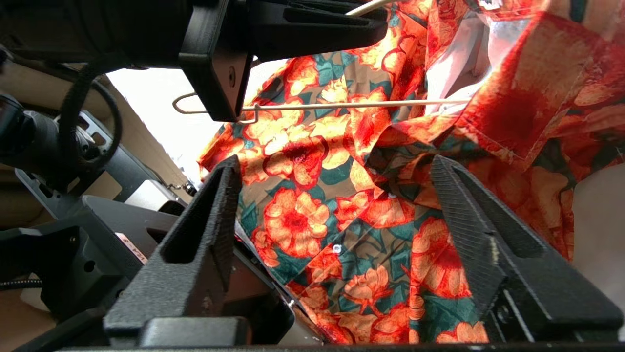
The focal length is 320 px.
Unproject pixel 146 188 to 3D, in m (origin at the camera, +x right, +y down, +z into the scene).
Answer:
(-0.263, 0.017, 0.494)

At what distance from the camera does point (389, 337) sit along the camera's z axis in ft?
1.377

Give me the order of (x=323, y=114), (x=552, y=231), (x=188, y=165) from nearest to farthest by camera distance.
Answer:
(x=552, y=231)
(x=323, y=114)
(x=188, y=165)

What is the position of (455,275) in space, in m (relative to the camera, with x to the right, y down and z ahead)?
(0.181, 0.125, 0.401)

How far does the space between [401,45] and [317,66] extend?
126 millimetres

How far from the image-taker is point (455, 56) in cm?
37.2

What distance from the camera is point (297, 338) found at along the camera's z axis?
41.1 centimetres

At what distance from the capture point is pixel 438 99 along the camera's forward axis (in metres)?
0.393

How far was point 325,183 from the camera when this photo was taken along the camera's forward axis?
460 millimetres

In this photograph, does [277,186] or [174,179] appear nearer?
[277,186]

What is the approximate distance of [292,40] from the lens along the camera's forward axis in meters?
0.177

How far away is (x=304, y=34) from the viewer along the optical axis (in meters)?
0.174

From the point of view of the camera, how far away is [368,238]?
43.8 centimetres

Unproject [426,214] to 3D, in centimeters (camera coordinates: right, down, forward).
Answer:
(14.7, 4.8, 41.3)

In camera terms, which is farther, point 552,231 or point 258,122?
point 258,122

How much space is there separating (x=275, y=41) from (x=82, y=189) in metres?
0.528

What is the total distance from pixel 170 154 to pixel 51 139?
0.171m

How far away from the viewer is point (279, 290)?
491 millimetres

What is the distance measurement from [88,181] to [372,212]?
480 mm

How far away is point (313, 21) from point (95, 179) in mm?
529

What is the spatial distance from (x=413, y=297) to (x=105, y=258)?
1.136 feet

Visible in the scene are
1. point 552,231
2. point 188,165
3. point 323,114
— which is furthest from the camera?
point 188,165

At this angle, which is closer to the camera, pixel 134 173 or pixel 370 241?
pixel 370 241
